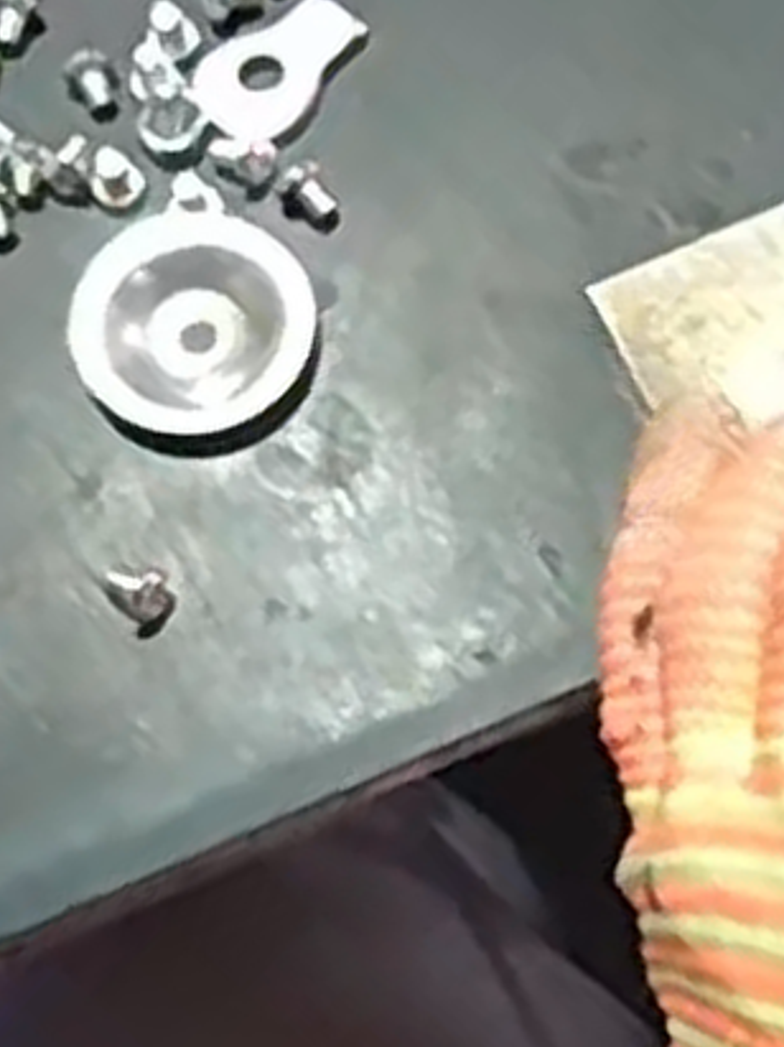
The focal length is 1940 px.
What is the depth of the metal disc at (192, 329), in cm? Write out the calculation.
Edges: (66, 326), (320, 326)
Physical size ≈ 3.7 cm
Apparent size = 320 − 66 = 254 px
Depth = focal length × physical size / apparent size = 1940 × 3.7 / 254 = 28.3 cm
